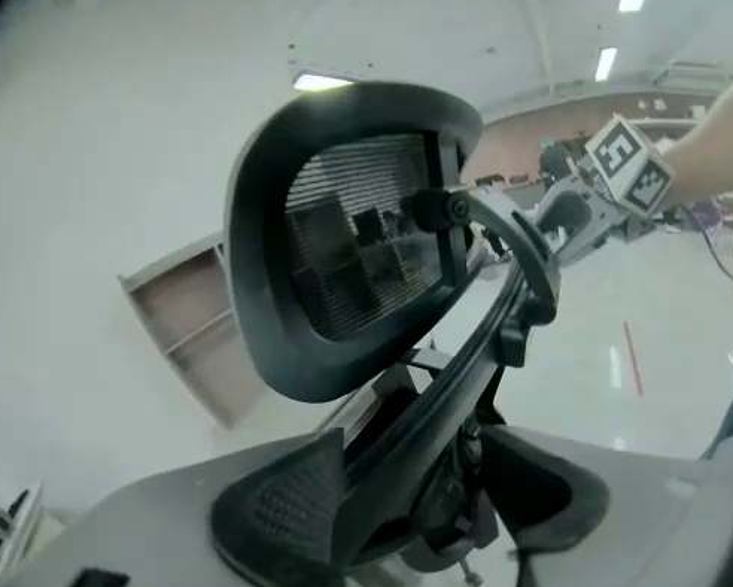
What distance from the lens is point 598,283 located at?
1530 mm

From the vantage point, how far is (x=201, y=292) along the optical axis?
2.985 ft

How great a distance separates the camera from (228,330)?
0.946 metres

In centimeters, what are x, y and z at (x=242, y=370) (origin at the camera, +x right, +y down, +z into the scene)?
(-55.3, 32.0, 91.7)

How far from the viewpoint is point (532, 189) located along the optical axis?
76.55 inches

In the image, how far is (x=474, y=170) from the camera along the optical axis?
4760mm

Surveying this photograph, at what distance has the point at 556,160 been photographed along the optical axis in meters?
2.358

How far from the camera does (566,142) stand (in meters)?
2.995

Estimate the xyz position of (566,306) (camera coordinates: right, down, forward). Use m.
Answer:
(1.715, 0.071, 1.470)

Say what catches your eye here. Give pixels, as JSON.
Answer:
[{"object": "curved black frame bar", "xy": [465, 356]}]

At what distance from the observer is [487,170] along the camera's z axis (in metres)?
4.530
